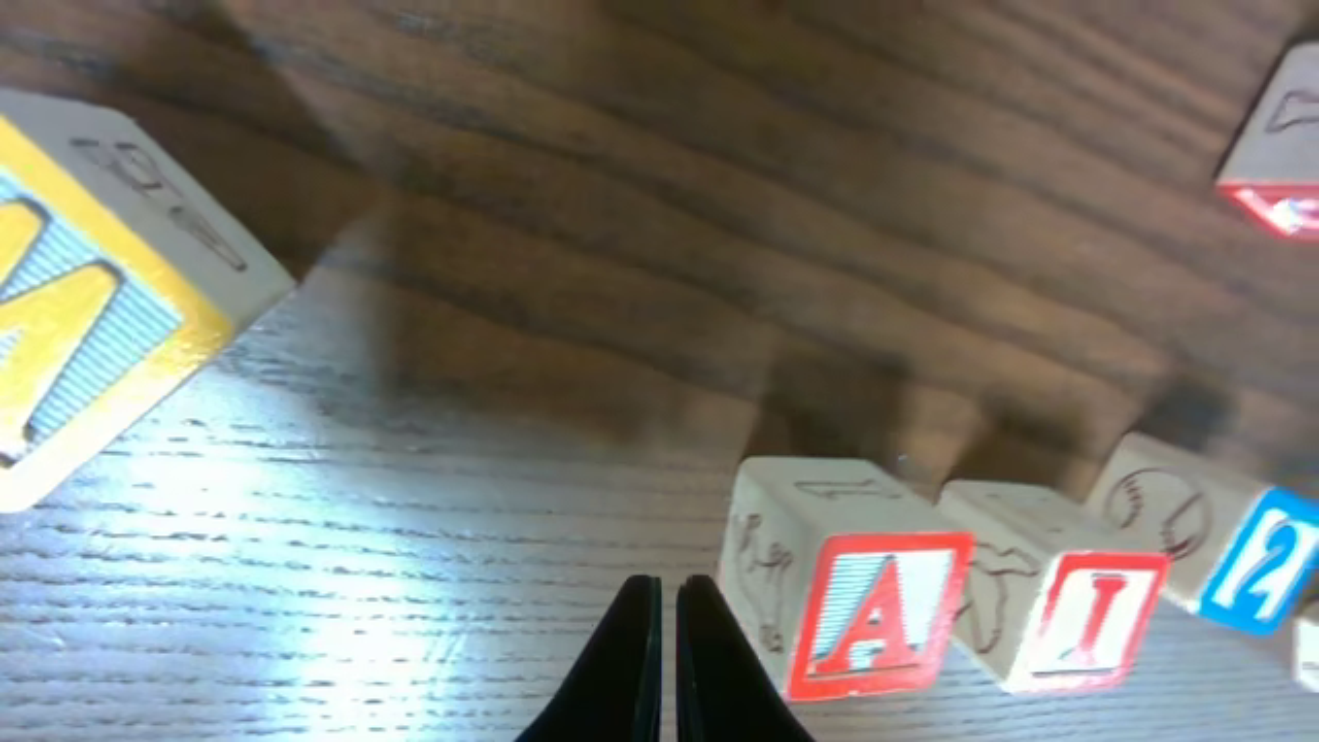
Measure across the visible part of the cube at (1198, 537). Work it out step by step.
Actual size ≈ 2.9 cm
Opposite edges: (1173, 600), (1226, 468)
Size in the image = sqrt((1226 - 1173)^2 + (600 - 468)^2) = 142 px
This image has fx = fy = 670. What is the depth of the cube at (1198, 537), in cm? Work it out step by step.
Distance = focal length * actual size / size in the image = 670 * 2.9 / 142 = 13.7 cm
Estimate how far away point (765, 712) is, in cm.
5.8
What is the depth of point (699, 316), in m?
0.115
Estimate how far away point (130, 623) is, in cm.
10.0
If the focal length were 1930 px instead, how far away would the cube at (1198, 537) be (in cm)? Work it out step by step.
Distance = focal length * actual size / size in the image = 1930 * 2.9 / 142 = 39.4 cm
